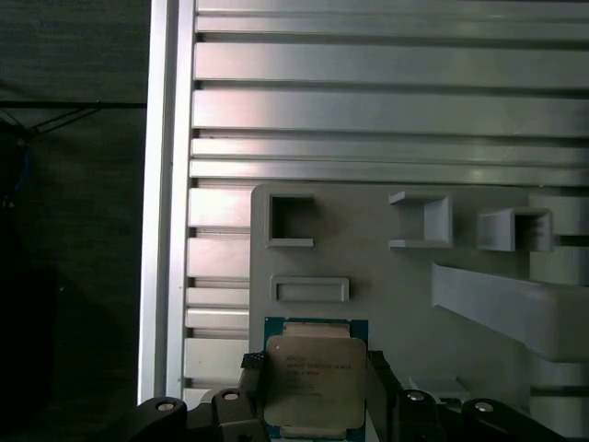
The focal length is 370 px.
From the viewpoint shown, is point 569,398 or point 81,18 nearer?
point 569,398

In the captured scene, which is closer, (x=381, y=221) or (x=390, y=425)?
(x=390, y=425)

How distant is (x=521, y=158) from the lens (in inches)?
11.45

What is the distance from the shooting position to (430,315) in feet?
0.924

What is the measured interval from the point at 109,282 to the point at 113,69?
68.3 cm

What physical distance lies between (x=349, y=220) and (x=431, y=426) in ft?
0.650

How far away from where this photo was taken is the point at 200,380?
0.950ft

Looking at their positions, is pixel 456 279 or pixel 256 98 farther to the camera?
pixel 256 98

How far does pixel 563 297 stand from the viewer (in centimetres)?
14.4

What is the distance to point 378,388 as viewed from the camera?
0.426 feet

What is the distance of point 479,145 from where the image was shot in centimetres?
29.2

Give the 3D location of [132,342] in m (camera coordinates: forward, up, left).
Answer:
(1.127, -0.364, 0.499)

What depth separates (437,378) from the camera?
279 mm

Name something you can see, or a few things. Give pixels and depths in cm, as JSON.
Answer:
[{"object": "cpu", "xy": [316, 371], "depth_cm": 15.2}]

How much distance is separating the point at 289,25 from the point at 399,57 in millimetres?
94

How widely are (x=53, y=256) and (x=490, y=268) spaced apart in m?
1.249

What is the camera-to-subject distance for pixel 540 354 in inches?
5.81

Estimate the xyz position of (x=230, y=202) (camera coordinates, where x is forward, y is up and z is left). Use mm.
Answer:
(293, 18, 50)
